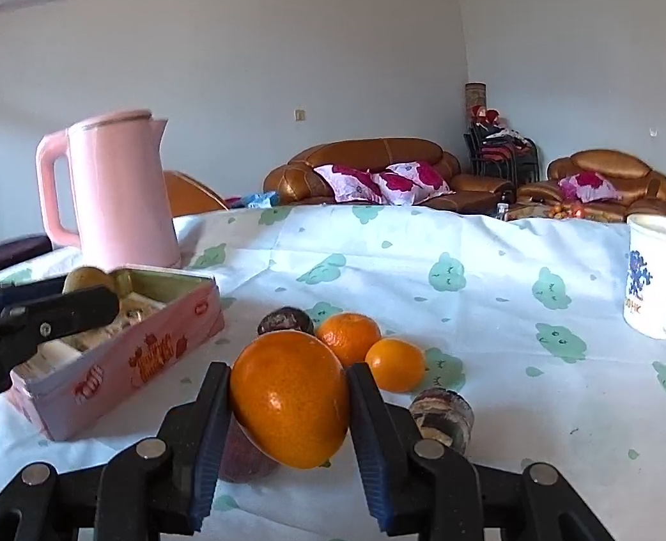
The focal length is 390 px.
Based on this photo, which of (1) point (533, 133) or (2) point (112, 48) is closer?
(2) point (112, 48)

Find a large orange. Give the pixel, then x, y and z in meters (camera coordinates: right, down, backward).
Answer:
(289, 398), at (-0.011, 0.033, -0.098)

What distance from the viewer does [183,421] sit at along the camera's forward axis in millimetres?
85

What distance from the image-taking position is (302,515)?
0.160 meters

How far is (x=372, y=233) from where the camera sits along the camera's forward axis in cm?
49.5

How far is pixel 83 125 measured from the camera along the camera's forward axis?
39.5cm

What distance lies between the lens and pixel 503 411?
219mm

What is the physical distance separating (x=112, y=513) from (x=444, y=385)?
0.763ft

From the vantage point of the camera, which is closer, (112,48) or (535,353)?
(535,353)

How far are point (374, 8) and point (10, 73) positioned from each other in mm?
3206

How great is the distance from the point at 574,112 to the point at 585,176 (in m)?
1.007

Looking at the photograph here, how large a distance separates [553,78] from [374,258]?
4.300 metres

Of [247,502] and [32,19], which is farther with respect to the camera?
[32,19]

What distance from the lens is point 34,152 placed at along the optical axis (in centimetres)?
183.4

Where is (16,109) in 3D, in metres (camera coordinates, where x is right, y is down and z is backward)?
(-1.914, -1.023, -1.681)

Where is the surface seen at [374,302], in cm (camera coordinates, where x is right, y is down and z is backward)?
(4.1, 3.1, -38.7)

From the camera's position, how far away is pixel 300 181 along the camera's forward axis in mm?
2682

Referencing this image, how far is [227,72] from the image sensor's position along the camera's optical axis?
254.0 cm
